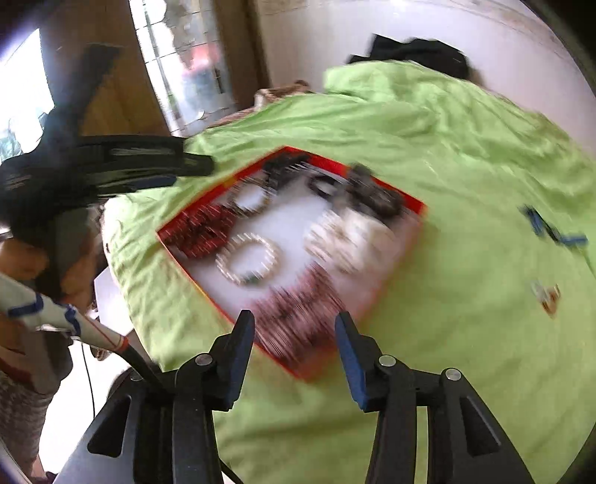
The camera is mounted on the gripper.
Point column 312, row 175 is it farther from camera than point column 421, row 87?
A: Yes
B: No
B: No
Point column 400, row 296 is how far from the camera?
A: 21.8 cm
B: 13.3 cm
A: 21.8 cm
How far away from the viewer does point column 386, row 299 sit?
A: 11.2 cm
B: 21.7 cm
B: 21.7 cm
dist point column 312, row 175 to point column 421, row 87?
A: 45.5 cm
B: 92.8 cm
A: 45.5 cm
